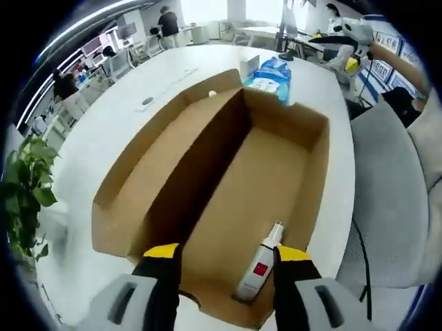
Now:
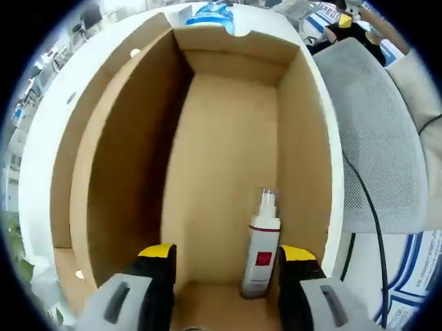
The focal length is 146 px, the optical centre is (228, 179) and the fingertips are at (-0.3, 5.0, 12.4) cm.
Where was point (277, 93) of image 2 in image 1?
[308, 154]
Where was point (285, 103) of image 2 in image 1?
[310, 163]
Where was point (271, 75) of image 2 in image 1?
[306, 139]
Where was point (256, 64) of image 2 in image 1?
[297, 129]
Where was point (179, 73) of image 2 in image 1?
[242, 123]
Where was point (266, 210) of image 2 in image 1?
[275, 235]
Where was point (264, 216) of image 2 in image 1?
[272, 238]
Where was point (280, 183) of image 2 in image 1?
[291, 220]
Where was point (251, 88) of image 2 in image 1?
[291, 147]
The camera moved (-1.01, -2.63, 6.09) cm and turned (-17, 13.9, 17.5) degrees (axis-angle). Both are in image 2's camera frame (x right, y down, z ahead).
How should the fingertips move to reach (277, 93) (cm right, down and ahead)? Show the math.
Same point in image 1: (308, 154)
Lens distortion: too large to triangulate
Depth ~ 17.7 cm
Right of the camera ~ 7.3 cm
Down from the camera ~ -12.6 cm
Offset = (right, down, depth) - fingertips = (7.3, -12.6, 17.7) - (-0.3, 5.0, 12.4) = (7.6, -17.6, 5.3) cm
Between the fingers? no
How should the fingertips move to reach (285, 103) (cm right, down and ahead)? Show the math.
Same point in image 1: (310, 163)
Lens distortion: too large to triangulate
Depth ~ 15.2 cm
Right of the camera ~ 7.1 cm
Down from the camera ~ -9.5 cm
Offset = (right, down, depth) - fingertips = (7.1, -9.5, 15.2) - (-0.3, 5.0, 12.4) = (7.4, -14.5, 2.8) cm
Between the fingers? no
